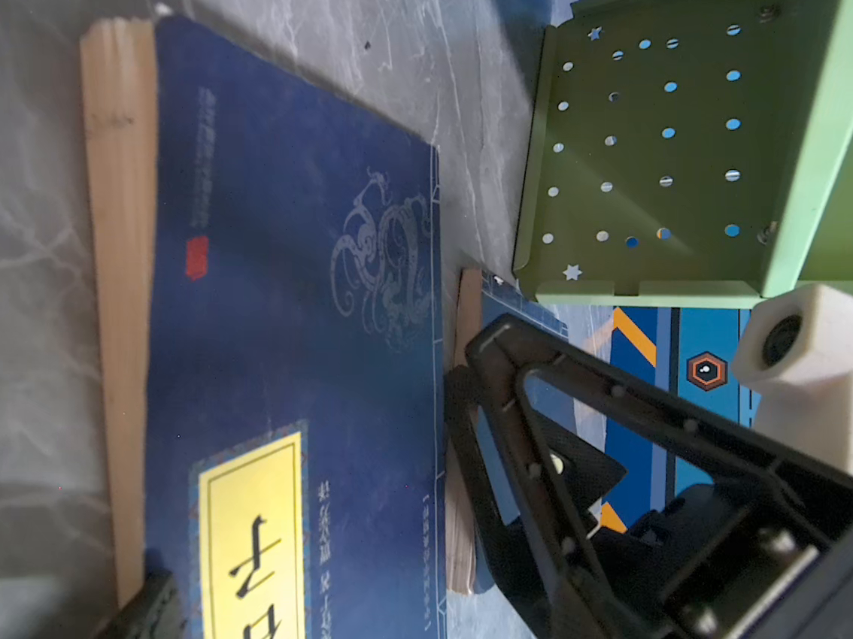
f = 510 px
Operator: For someone standing in front of the camera and facing it, is the blue book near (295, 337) to their left or right?
Robot: right
Operator: Cropping away the half of the image with the blue book, which half would be kept, left or right?
Robot: right
